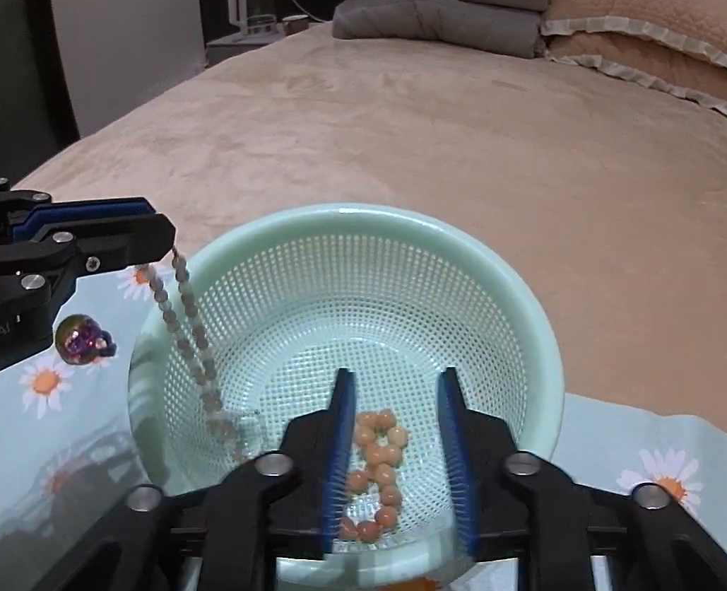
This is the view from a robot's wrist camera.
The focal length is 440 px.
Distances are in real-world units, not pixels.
What's the spatial distance between the point at column 297, row 146 and the point at column 114, row 244?
It's about 43.3cm.
Not the pixel distance, the real one: how far is the point at column 627, row 212 from the point at column 416, row 28?
About 88.8cm.
Who's farther from the camera here, the point at column 416, row 28 or the point at column 297, row 146?
The point at column 416, row 28 is the farther one.
Roughly how much farther back than the point at column 427, row 92 is the point at column 278, row 31?
72.1cm farther.
How long would a straight line from the point at column 278, row 31 to the point at column 576, row 126 be?
I'd say 126.9cm.
closest to cam between the point at column 576, row 126 and the point at column 114, row 244?
The point at column 114, row 244 is in front.
Range to the point at column 627, row 212?
Depth: 40.8cm.
